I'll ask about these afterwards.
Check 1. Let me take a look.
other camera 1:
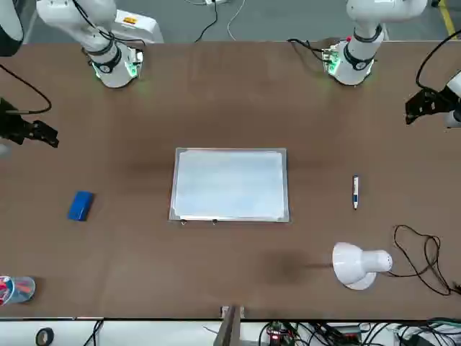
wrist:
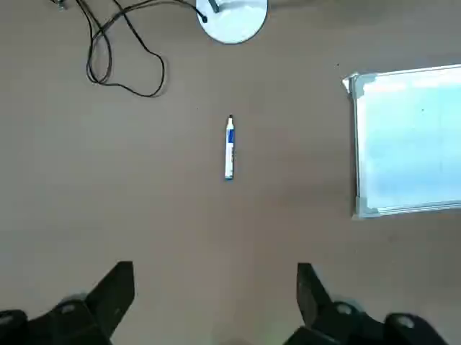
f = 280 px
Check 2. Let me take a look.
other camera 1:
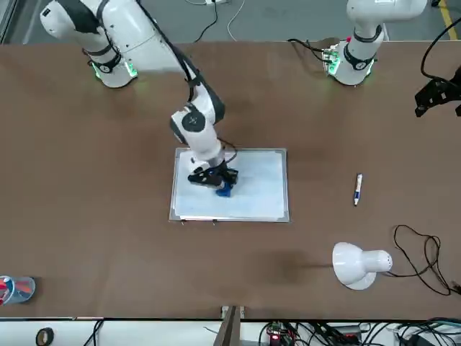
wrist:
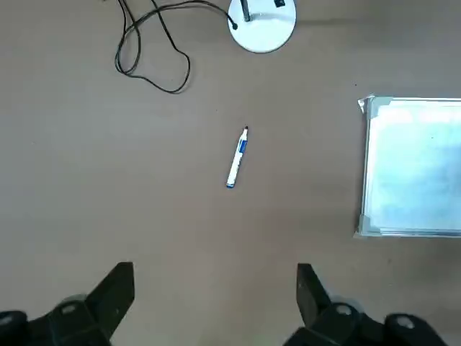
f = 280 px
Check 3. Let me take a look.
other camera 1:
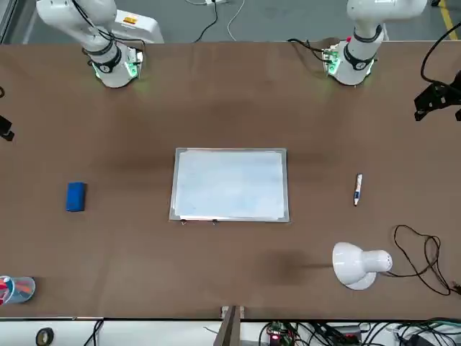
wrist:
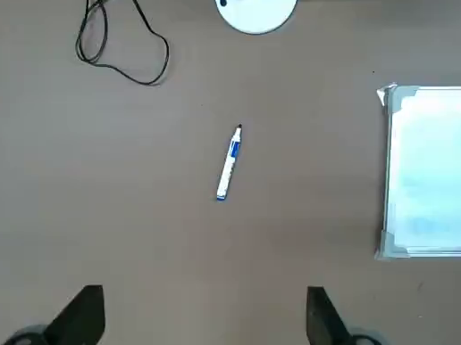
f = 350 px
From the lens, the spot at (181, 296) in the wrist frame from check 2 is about 64.7 cm away.
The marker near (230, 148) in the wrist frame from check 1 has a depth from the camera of 58.7 cm.
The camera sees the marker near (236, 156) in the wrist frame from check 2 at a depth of 60.1 cm.
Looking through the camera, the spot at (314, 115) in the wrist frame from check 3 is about 60.3 cm away.
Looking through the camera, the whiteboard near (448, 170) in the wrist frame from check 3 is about 59.7 cm away.
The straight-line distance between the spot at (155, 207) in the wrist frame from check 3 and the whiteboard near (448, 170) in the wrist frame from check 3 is 51.3 cm.
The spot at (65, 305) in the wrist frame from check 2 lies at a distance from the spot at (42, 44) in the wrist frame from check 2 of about 70.1 cm.
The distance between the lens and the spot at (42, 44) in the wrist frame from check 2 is 60.2 cm.
